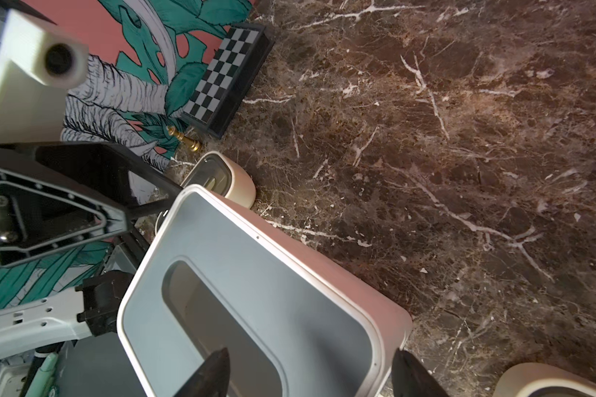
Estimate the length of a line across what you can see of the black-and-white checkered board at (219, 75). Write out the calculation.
Physical size ≈ 22.3 cm
Endpoints: (195, 117), (246, 29)
Size in the image = sqrt((246 - 195)^2 + (117 - 29)^2) = 102 px
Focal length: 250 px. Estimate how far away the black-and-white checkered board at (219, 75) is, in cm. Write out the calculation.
Distance from the camera = focal length * physical size / size in the image = 250 * 22.3 / 102 = 54.7 cm
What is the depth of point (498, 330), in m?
0.272
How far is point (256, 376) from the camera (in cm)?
12.6
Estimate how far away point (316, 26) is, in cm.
51.5
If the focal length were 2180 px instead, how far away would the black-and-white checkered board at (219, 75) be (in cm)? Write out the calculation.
Distance from the camera = focal length * physical size / size in the image = 2180 * 22.3 / 102 = 476.6 cm
